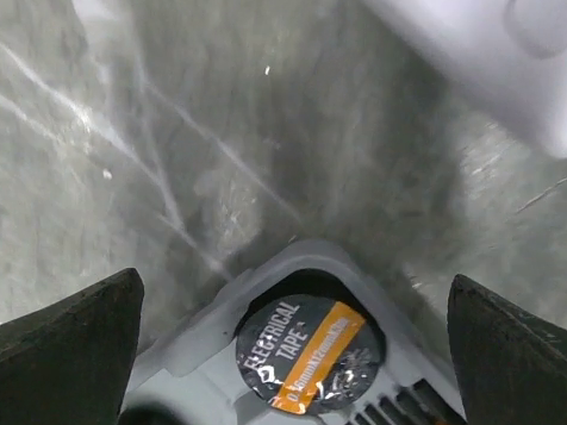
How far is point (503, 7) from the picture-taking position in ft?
0.304

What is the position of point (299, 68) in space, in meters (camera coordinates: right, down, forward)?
(0.005, -0.039, 0.139)

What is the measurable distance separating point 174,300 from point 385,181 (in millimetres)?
78

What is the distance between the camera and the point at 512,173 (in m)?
0.143

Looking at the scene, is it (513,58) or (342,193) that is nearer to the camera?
(513,58)

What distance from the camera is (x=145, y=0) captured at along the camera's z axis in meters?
0.137

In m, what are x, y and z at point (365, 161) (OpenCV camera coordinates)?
(0.024, -0.015, 0.146)

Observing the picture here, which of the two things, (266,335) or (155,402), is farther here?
(155,402)

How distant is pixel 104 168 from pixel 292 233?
0.193 ft

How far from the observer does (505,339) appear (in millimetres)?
100

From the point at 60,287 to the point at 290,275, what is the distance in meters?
0.077

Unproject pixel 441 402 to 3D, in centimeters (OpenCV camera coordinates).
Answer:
(5.0, 6.0, 15.9)

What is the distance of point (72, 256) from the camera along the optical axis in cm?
16.6

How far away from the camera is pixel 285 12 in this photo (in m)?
0.135

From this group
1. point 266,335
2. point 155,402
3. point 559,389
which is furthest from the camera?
point 155,402

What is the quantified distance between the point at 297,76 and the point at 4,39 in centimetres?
8.1

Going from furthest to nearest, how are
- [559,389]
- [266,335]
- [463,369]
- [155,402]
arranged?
[155,402], [266,335], [463,369], [559,389]

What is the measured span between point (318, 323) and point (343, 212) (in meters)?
0.033

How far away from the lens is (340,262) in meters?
0.151

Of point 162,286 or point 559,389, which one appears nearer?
point 559,389

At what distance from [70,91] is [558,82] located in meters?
0.124

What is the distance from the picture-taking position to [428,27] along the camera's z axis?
3.78 inches

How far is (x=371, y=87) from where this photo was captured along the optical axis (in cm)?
13.9
